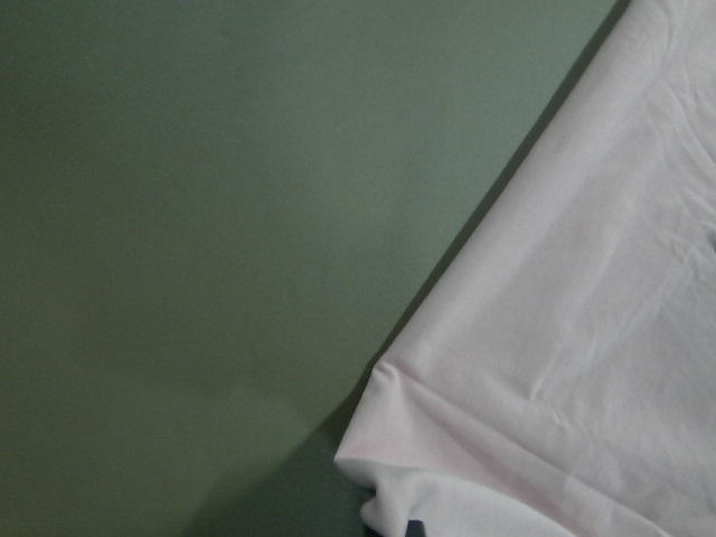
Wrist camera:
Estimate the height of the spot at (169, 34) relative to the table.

0.000m

